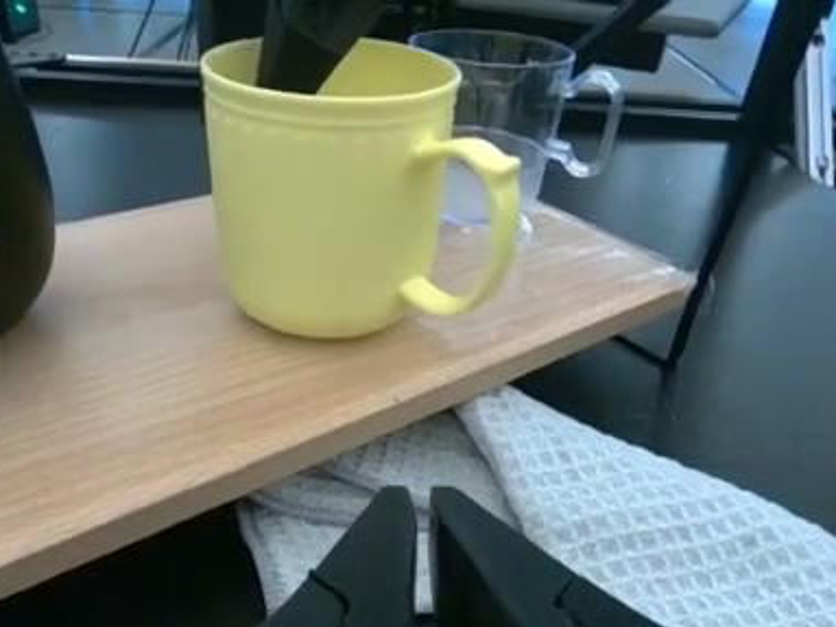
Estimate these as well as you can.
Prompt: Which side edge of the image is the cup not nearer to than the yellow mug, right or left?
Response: Left.

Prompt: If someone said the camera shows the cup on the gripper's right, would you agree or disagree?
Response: Agree.

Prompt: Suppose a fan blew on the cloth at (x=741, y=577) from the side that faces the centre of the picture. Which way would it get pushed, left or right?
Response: Right.

